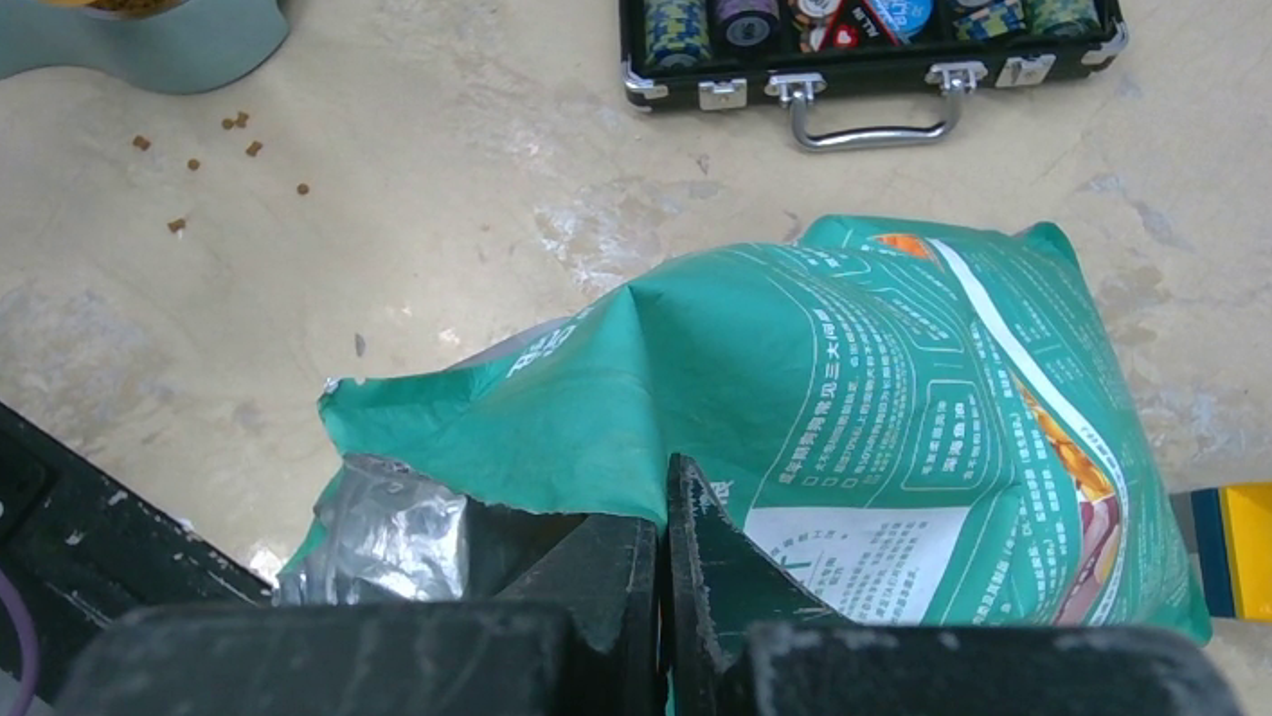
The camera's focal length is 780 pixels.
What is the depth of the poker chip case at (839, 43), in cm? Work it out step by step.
Physical size ≈ 29.9 cm
Endpoints: (621, 43), (1125, 43)
Apparent size = 1125 - 621 = 504 px
Distance = focal length × physical size / apparent size = 780 × 29.9 / 504 = 46.3 cm
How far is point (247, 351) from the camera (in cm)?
47.6
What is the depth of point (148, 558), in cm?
44.5
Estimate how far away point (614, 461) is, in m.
0.12
